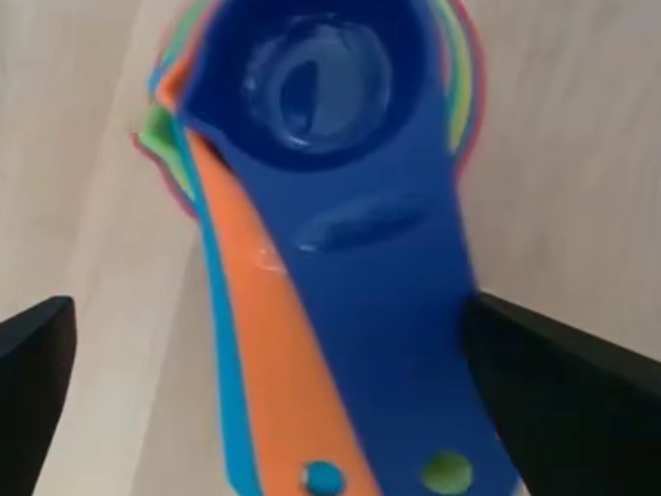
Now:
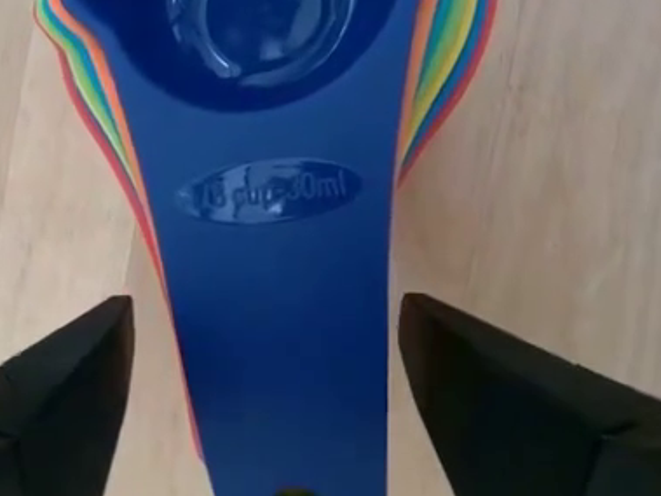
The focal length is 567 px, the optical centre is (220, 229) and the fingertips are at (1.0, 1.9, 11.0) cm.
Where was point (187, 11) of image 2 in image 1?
[262, 97]
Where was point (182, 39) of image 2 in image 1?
[256, 117]
